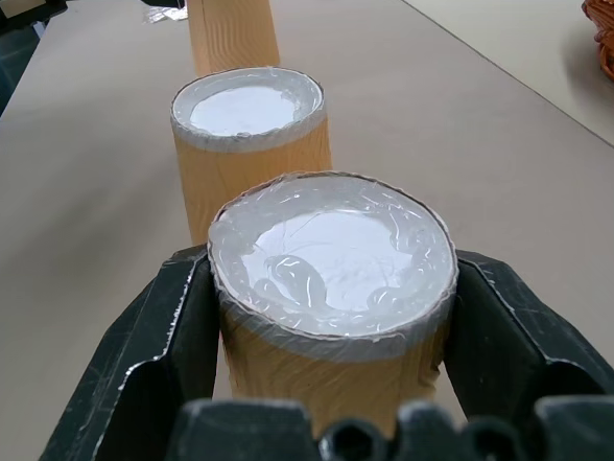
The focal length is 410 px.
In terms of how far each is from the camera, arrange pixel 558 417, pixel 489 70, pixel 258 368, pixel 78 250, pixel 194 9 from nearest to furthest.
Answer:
pixel 558 417
pixel 258 368
pixel 78 250
pixel 194 9
pixel 489 70

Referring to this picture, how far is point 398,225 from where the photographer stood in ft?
0.315

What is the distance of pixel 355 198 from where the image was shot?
10.4 centimetres

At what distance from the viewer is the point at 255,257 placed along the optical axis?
0.089m

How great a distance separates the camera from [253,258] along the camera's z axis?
88 mm

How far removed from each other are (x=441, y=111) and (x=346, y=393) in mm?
273

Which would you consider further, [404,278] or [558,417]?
[404,278]

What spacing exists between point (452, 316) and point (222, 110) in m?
0.099

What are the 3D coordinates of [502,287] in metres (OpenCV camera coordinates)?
(0.035, 0.010, 0.075)

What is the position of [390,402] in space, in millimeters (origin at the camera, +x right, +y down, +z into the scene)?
(17, 34, 82)

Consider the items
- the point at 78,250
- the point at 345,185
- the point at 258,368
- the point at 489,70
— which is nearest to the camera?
the point at 258,368

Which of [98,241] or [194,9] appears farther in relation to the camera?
[194,9]

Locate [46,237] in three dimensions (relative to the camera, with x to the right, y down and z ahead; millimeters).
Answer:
(-143, 4, 219)

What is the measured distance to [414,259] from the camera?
0.086 metres

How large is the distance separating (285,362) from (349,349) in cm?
1.3

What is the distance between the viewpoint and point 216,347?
0.089 m

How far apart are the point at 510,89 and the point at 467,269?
11.80 inches

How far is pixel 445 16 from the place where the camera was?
0.456m

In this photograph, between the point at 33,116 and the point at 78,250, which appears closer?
the point at 78,250

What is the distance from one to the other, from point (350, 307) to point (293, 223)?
2.9 cm

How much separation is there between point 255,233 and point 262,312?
2.4cm

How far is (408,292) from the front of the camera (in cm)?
7.8

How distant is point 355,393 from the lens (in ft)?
0.253
